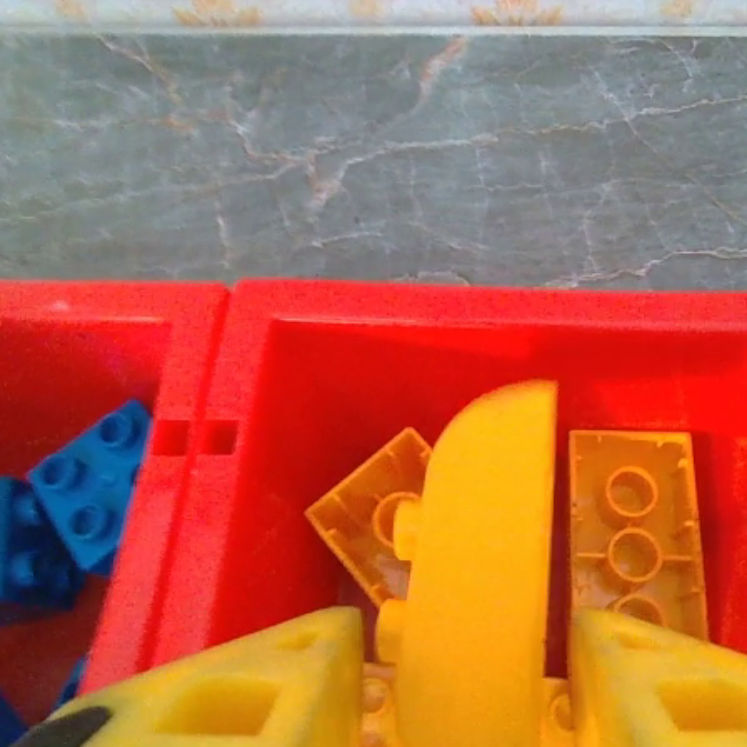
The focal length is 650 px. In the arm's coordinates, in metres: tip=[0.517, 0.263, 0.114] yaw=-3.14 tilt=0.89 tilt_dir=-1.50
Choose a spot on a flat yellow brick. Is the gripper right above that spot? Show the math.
Flat yellow brick: pixel (634, 519)
Going straight down, the gripper lands at: (469, 639)
Offset right in the picture ≈ 0.035 m
Offset up in the picture ≈ 0.031 m
Picture right, in the arm's axes = (cos(yaw), sin(yaw)) = (cos(-3.14), sin(-3.14)) = (-1.000, -0.002)
Picture up, in the arm's axes = (-sin(yaw), cos(yaw)) = (0.002, -1.000)
Move = offset right * picture right + offset up * picture up = 0.035 * (-1.000, -0.002) + 0.031 * (0.002, -1.000) = (-0.035, -0.031) m
New position = tip + move = (0.517, 0.263) + (-0.035, -0.031) = (0.482, 0.232) m
Length of the move = sqrt((-0.035)^2 + (-0.031)^2) = 0.047 m
Lined up (within 0.02 m)? 0.047 >= 0.02, so no
